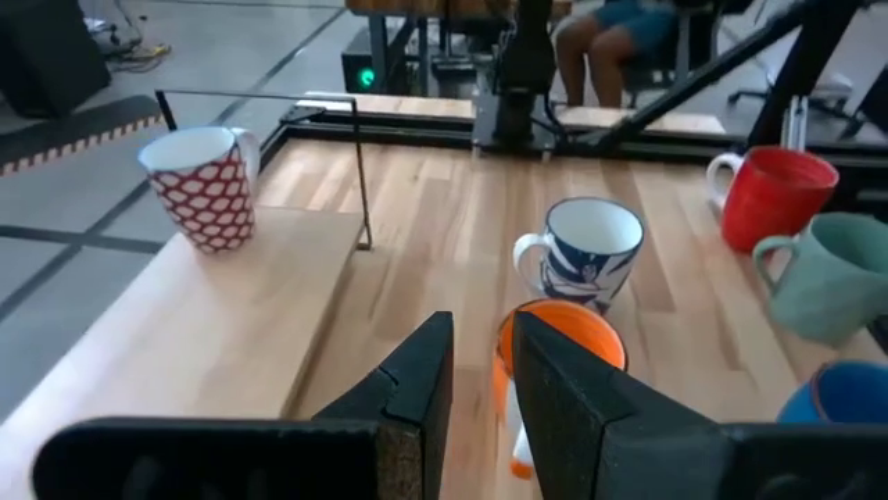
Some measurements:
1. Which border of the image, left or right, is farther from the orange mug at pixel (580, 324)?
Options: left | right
left
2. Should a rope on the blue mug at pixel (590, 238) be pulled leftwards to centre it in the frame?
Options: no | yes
yes
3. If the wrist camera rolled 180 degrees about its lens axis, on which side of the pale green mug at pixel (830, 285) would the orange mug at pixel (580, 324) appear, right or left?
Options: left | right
right
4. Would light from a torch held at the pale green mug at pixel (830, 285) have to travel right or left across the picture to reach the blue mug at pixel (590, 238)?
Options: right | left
left
